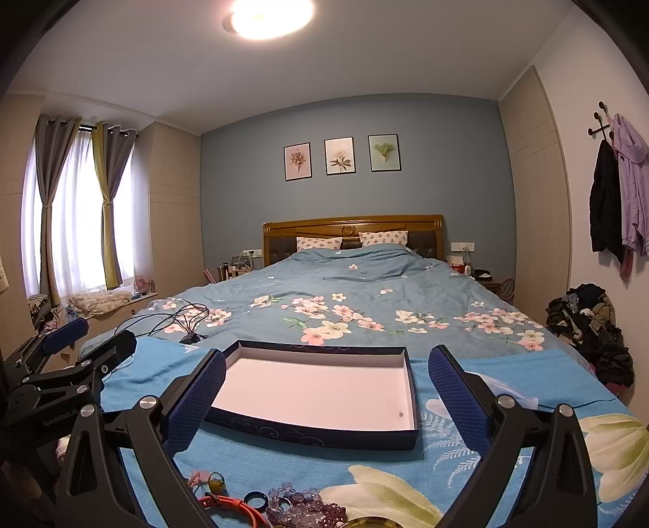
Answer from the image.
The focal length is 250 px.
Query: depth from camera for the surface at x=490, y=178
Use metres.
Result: Approx. 1.951 metres.
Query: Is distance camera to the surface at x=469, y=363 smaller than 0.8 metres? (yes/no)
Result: Yes.
